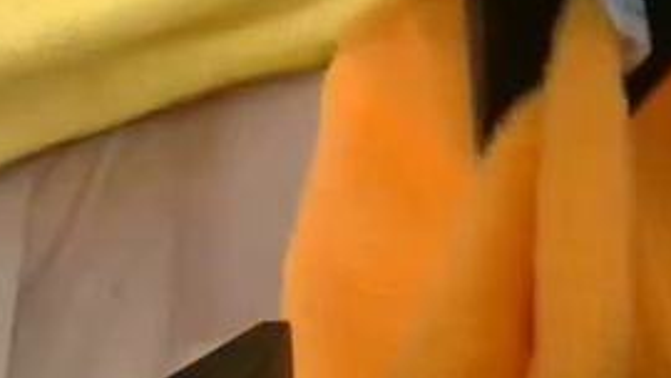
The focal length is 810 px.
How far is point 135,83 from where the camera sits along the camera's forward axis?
227 mm

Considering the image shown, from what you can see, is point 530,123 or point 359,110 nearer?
point 530,123

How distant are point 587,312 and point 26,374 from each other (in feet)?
0.523

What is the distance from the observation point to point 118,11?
21.1cm

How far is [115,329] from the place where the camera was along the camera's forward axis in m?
0.212

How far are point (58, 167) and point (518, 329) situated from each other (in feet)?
0.548

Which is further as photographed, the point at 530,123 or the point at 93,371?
the point at 93,371

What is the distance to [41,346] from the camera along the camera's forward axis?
0.714 feet

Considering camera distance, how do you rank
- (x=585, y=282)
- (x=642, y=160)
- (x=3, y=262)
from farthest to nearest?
(x=3, y=262) → (x=642, y=160) → (x=585, y=282)

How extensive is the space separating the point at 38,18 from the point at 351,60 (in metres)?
0.079

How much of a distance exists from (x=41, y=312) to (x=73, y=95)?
0.058 meters

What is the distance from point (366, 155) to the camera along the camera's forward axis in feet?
0.653

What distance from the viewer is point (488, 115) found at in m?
0.134

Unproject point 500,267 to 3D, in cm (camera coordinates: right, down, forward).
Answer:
(2.5, 1.2, 11.8)

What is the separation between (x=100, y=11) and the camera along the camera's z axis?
0.210 metres

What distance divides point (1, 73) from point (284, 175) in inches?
2.93

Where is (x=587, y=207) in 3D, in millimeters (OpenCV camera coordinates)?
(36, 3, 112)

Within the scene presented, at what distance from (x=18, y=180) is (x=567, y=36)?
0.179 metres

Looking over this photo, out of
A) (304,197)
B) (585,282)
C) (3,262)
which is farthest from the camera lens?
(3,262)

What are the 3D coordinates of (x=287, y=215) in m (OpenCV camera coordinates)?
(-0.012, 0.007, 0.210)

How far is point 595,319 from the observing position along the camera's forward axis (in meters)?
0.106

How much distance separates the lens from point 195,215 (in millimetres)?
219

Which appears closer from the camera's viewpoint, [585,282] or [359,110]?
[585,282]
